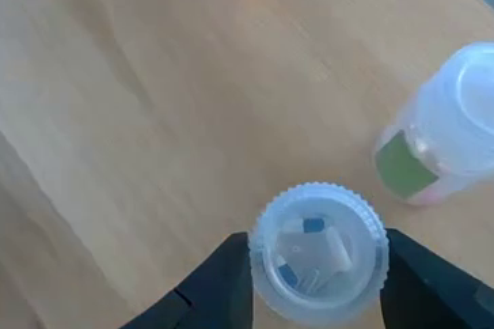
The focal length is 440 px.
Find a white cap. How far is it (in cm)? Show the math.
Position in the image: (318, 244)
Edges: (318, 182), (318, 325)
Apparent size = 325 − 182 = 143 px
Actual size ≈ 3.2 cm
Depth = focal length × actual size ÷ apparent size = 440 × 3.2 ÷ 143 = 9.8 cm
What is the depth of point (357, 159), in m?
0.17
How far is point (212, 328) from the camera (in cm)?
6.3
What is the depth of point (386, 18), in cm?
18.9
